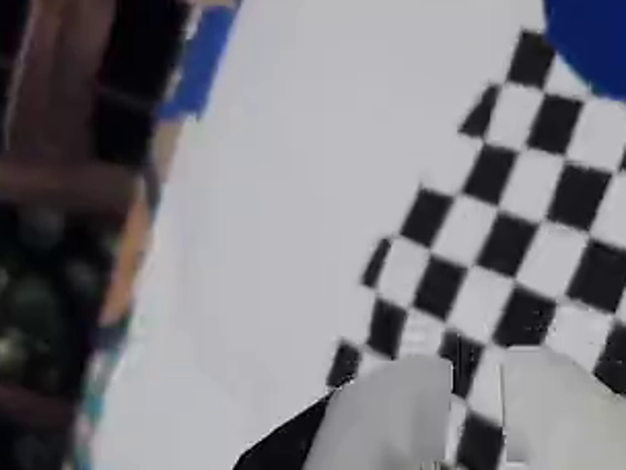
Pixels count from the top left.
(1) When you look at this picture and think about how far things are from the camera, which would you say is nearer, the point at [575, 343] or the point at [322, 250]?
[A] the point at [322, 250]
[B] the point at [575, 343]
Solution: [B] the point at [575, 343]
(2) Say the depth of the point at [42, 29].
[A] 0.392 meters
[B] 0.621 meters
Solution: [B] 0.621 meters
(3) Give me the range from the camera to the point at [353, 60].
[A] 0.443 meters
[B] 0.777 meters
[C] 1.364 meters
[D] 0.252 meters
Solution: [A] 0.443 meters
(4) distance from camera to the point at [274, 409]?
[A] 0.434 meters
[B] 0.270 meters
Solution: [A] 0.434 meters
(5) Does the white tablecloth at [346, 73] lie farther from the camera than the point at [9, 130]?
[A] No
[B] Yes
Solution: [A] No
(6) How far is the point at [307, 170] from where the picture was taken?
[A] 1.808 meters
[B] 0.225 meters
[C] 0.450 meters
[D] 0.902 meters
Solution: [C] 0.450 meters
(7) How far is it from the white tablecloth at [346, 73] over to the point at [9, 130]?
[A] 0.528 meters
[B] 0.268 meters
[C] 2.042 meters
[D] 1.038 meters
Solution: [B] 0.268 meters
